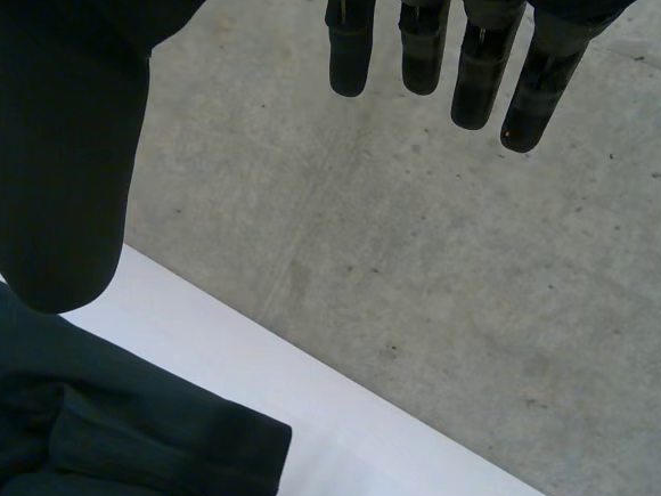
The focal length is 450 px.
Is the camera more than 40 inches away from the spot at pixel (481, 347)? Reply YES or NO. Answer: NO
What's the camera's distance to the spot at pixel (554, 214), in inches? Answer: 23.2 inches
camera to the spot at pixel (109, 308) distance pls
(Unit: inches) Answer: 22.4 inches
